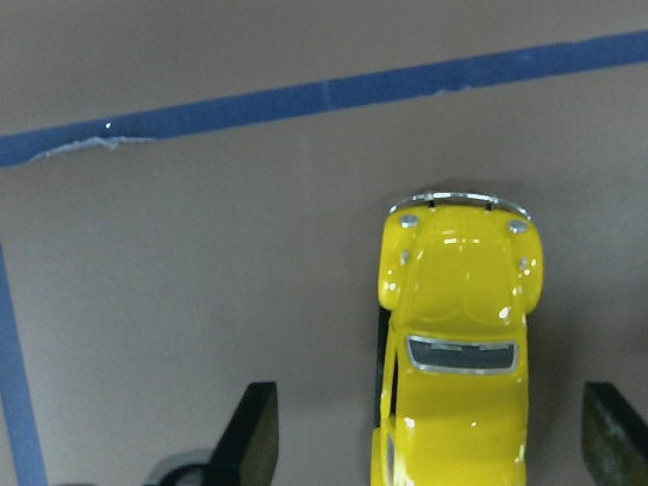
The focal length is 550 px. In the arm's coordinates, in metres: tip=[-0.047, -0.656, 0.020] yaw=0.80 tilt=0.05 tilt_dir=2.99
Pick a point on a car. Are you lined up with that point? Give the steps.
Car: at (461, 253)
Where the gripper would land: (427, 400)
Offset right in the picture ~ 0.010 m
Offset up in the picture ~ 0.043 m
Picture right, in the arm's axes = (cos(yaw), sin(yaw)) = (cos(0.80), sin(0.80)) = (0.697, 0.717)
Picture up, in the arm's axes = (-sin(yaw), cos(yaw)) = (-0.717, 0.697)
Move = offset right * picture right + offset up * picture up = 0.010 * (0.697, 0.717) + 0.043 * (-0.717, 0.697) = (-0.024, 0.037) m
New position = tip + move = (-0.047, -0.656) + (-0.024, 0.037) = (-0.071, -0.619) m
Length of the move = sqrt((-0.024)**2 + 0.037**2) = 0.044 m
Lined up (within 0.02 m)? 0.044 >= 0.02, so no
